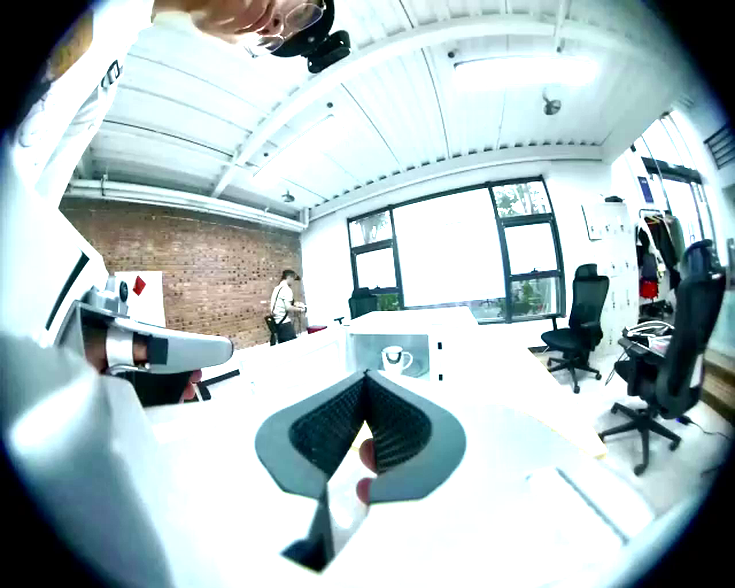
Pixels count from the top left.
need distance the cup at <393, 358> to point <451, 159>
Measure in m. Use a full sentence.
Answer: Going straight from the cup at <393, 358> to point <451, 159> covers 2.90 meters.
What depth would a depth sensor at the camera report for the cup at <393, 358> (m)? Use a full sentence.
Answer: Relative to the camera, the cup at <393, 358> sits at a depth of 0.57 meters.
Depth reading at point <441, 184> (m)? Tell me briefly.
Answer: The photo places point <441, 184> at a depth of 2.39 meters.
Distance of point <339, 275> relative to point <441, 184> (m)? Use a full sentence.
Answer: A straight line from point <441, 184> to point <339, 275> would be 2.45 meters long.
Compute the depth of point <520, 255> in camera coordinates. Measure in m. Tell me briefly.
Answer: Point <520, 255> appears at a camera distance of 2.03 meters.
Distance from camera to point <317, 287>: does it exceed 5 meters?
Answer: No
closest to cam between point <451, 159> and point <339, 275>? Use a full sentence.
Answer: Comparing how far point <451, 159> and point <339, 275> are from the camera, the nearer is point <451, 159>.
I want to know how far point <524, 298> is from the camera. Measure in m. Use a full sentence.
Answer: The estimated depth of point <524, 298> from the camera is 2.05 meters.
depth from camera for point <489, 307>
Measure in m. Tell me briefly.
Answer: Point <489, 307> has a depth from the camera of 2.32 meters.
